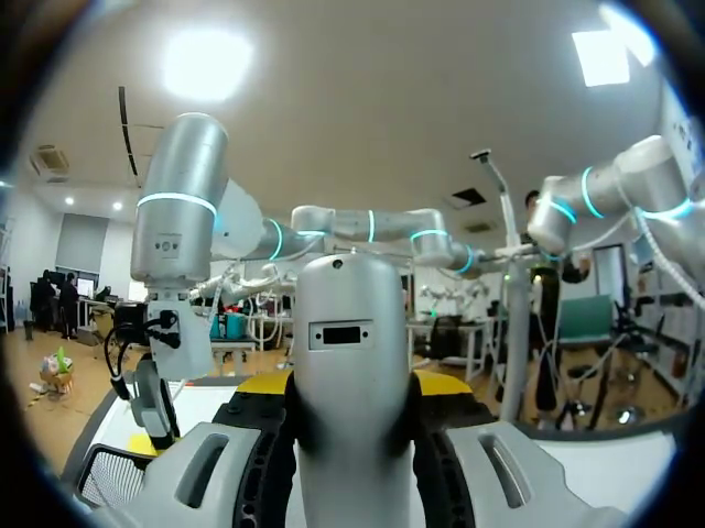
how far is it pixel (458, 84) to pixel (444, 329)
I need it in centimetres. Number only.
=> 260.8
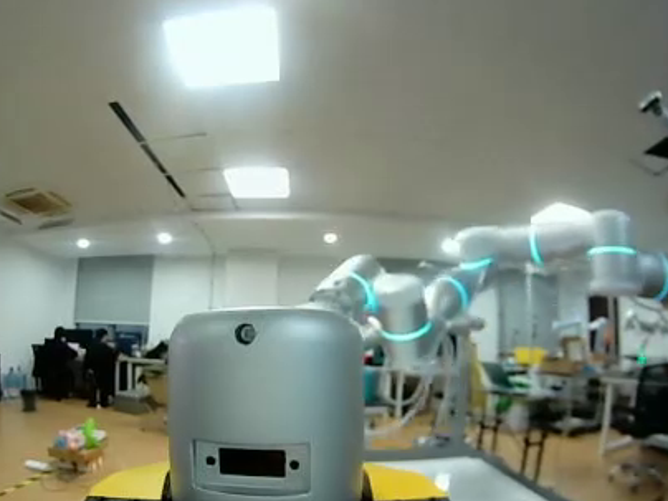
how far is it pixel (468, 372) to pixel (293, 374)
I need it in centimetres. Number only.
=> 248.4
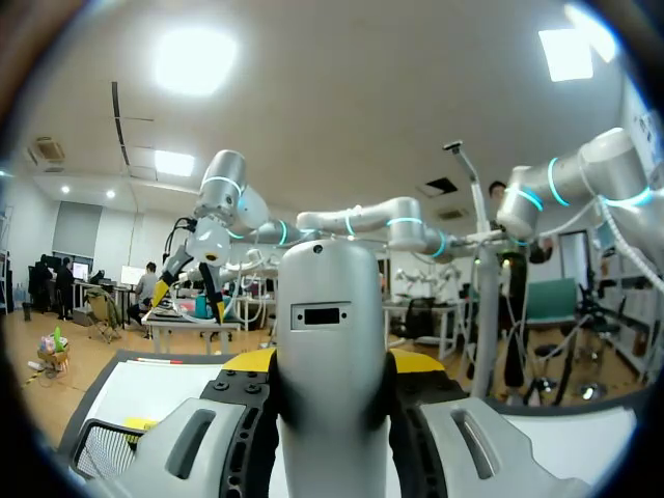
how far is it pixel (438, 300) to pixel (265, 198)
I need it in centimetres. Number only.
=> 343.3
